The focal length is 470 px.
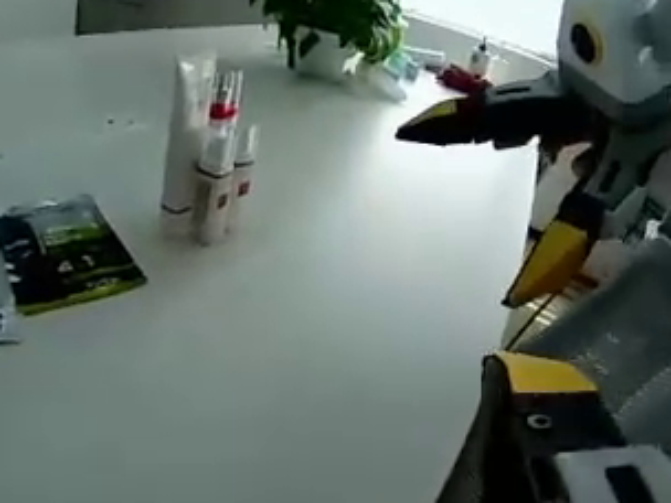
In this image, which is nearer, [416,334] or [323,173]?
[416,334]

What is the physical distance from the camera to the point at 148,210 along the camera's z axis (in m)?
0.478

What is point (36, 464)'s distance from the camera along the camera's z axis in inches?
8.91

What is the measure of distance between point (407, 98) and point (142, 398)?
104.0cm

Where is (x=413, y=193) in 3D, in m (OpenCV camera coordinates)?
(0.121, -0.084, 0.701)

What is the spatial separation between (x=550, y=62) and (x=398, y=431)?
235.3 cm

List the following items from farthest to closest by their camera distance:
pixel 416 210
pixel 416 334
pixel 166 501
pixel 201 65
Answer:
1. pixel 416 210
2. pixel 416 334
3. pixel 201 65
4. pixel 166 501

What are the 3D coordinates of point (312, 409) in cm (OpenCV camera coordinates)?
(-1.2, 12.0, 34.0)

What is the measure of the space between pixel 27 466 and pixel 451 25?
258.5 cm

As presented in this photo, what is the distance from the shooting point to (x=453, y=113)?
28.2 cm

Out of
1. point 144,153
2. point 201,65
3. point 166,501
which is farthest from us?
point 144,153

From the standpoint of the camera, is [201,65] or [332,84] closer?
[201,65]

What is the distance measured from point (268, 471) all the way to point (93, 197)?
0.354 metres

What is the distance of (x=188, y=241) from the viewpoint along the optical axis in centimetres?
45.6

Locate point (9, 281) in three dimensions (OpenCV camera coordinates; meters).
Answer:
(-0.272, 0.038, 0.329)

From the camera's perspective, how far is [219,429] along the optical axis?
0.302 metres

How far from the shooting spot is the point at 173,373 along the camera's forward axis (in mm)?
325

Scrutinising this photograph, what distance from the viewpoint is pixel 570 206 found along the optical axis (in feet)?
0.740

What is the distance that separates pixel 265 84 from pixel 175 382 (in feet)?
2.654

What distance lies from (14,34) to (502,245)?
296.5 cm

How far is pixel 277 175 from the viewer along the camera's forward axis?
628 mm

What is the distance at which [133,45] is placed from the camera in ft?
3.375

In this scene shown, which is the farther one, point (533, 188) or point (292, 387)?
point (533, 188)
